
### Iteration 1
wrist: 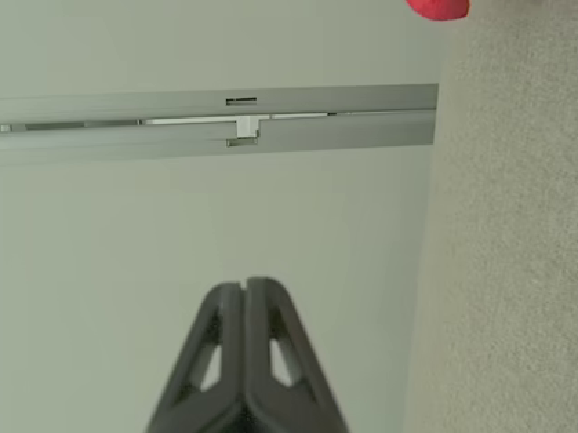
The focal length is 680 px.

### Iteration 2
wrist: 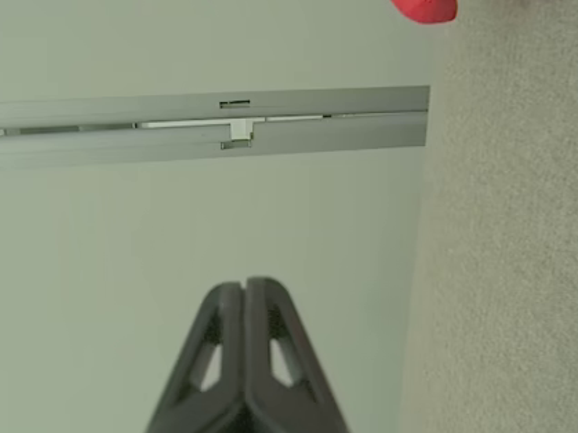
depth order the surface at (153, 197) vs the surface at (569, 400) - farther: The surface at (153, 197).
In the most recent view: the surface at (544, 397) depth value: 25 centimetres.
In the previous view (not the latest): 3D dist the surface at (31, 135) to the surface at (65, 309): 19 centimetres.
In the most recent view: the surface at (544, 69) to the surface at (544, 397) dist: 11 centimetres.
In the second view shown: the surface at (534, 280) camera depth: 25 centimetres.
